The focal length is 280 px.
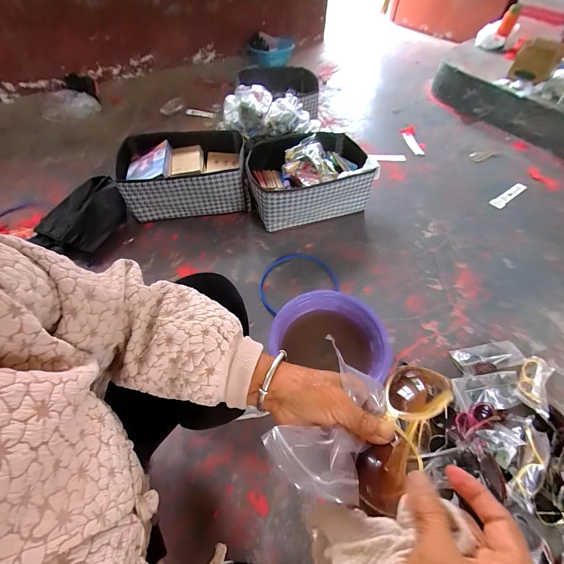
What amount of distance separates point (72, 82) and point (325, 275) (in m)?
1.691

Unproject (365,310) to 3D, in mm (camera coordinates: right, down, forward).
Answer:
(222, 76, 751)

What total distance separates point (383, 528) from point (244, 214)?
1.016 meters

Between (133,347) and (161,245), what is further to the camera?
(161,245)

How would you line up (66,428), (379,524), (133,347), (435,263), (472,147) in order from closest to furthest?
(66,428) → (379,524) → (133,347) → (435,263) → (472,147)

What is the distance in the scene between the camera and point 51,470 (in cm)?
15.3

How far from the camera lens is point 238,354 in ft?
0.908

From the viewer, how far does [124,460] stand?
0.220m

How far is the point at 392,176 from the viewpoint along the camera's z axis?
1367mm

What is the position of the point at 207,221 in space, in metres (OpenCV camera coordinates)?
(-0.280, -0.228, 1.053)

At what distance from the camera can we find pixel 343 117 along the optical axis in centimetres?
177.3

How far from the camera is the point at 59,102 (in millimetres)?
1365

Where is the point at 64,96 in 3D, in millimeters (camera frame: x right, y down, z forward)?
(-1038, -884, 1340)

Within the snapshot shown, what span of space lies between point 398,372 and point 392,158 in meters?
1.457

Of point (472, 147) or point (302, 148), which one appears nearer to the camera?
point (302, 148)

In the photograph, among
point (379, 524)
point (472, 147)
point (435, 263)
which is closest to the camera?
point (379, 524)

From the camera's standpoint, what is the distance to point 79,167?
4.068 ft

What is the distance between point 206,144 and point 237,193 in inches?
12.00

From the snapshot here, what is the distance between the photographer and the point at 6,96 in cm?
142.4

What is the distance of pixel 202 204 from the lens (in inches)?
40.28

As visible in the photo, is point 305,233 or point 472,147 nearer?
point 305,233

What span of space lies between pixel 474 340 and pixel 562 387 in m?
0.226

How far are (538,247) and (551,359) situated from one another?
1.721ft
